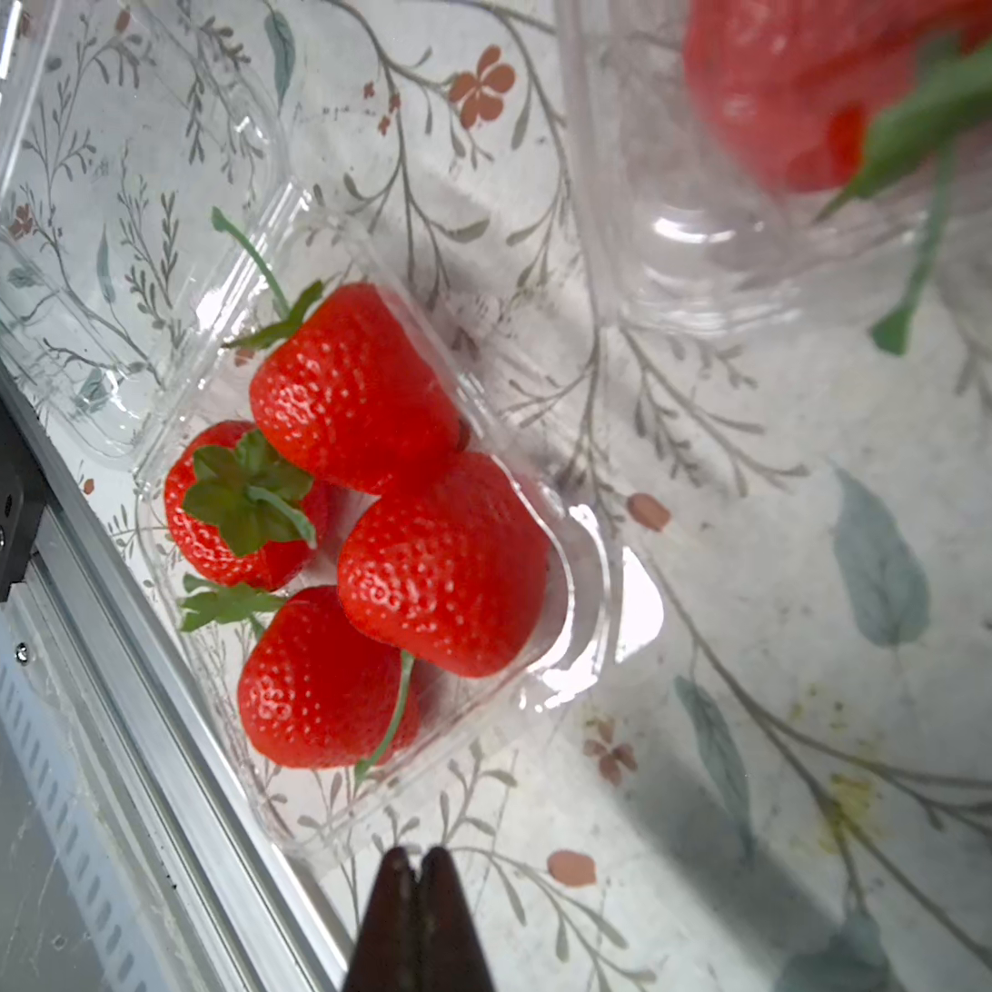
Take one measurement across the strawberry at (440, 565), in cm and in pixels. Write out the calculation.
Physical size ≈ 3.6 cm
Edge pixels: (392, 492), (505, 665)
Size in the image = √((505 − 392)² + (665 − 492)²) = 207 px
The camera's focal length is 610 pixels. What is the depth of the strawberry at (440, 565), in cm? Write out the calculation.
Depth = focal length × physical size / size in the image = 610 × 3.6 / 207 = 10.6 cm
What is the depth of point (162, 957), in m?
0.221
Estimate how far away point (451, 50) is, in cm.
13.6
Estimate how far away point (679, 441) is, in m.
0.112
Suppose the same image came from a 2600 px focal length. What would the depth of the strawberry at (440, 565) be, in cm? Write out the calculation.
Depth = focal length × physical size / size in the image = 2600 × 3.6 / 207 = 45.2 cm
